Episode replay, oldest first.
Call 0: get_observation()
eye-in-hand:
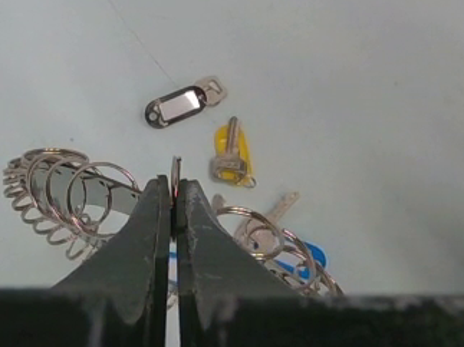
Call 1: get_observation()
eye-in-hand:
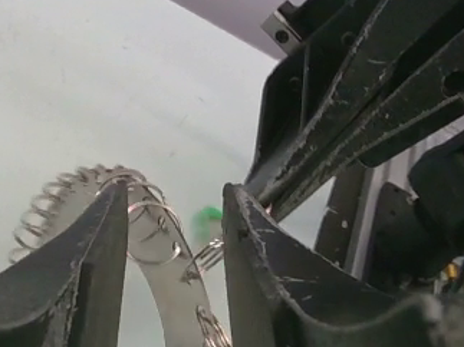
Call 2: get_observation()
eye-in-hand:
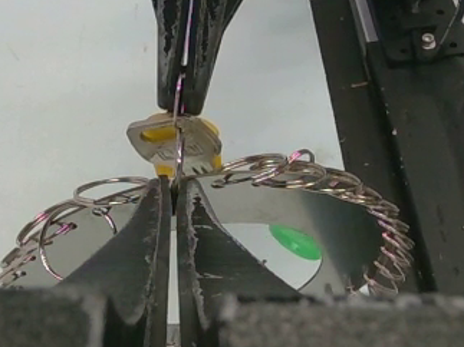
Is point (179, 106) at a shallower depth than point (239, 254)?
No.
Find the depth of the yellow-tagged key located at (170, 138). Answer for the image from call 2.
14.6 cm.
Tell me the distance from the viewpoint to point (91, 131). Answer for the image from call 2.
49.5 cm.
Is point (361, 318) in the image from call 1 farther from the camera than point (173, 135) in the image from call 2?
No.
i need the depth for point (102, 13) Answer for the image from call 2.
57.5 cm.
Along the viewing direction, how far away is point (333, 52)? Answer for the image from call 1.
20.8 cm.
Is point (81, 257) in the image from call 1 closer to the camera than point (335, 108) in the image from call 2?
Yes.
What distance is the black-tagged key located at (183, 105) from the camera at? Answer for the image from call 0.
41.5 cm.
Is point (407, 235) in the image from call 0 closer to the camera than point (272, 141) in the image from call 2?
Yes.
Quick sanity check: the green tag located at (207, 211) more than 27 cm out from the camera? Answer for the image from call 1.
Yes.
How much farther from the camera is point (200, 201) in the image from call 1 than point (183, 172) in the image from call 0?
12.7 cm.
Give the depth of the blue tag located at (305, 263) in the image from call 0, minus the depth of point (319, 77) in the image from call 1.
16.7 cm.
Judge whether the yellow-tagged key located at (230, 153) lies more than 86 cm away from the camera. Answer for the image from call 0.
No.
